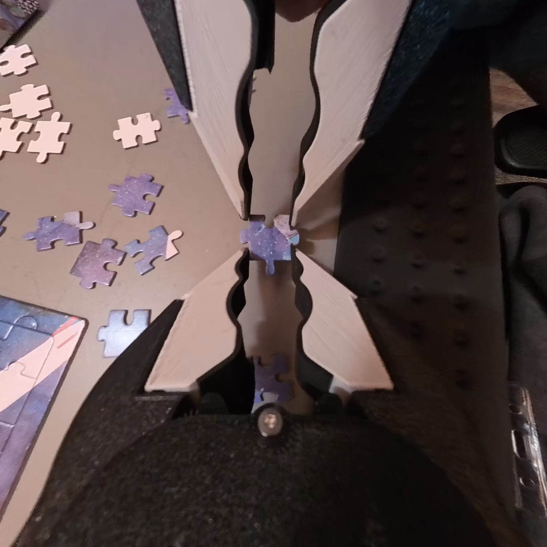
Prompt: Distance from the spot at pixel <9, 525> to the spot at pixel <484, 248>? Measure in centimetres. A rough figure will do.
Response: 32 centimetres

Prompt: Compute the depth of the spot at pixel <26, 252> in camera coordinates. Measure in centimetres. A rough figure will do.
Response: 17 centimetres

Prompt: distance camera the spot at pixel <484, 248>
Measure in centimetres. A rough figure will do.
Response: 14 centimetres

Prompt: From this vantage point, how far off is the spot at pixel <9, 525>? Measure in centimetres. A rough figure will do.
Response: 13 centimetres

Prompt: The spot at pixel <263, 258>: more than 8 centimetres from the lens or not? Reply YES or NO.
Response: YES

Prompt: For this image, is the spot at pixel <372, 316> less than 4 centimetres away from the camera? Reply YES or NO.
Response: NO

